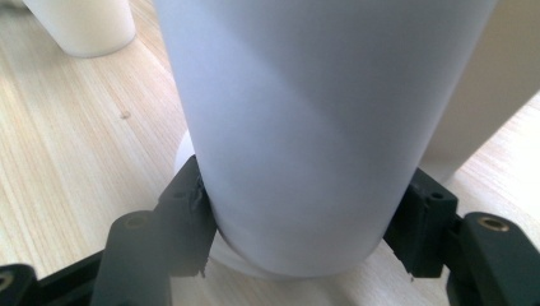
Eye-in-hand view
Under 2.5 in from the camera, the spot at pixel (x=278, y=26)? Answer yes or no.
Answer: Yes.
how far the spot at pixel (x=190, y=246) from the spot at pixel (x=362, y=254)
Answer: 1.9 in.
Would you say the spot at pixel (x=133, y=91) is behind the spot at pixel (x=190, y=246), depth-wise, from the camera's view? Answer yes or no.
Answer: Yes.
Depth reading at the spot at pixel (x=88, y=29)?
Answer: 7.1 in.
Tell me if the spot at pixel (x=94, y=133) is beyond 3 in from the camera. Answer yes or no.
Answer: Yes.
Camera distance of the spot at pixel (x=42, y=162)?
Answer: 5.6 in.
Is it more than 2 in from the camera to the spot at pixel (x=362, y=254)? Answer yes or no.
Answer: Yes.
